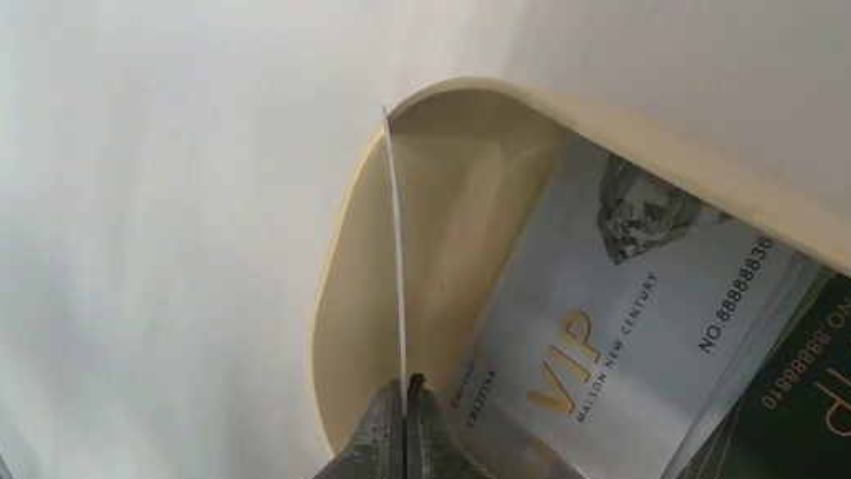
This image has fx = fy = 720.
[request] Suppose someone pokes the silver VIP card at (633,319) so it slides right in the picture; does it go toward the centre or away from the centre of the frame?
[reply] Away from the centre
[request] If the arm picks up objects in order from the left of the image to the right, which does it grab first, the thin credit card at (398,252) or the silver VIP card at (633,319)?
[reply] The thin credit card
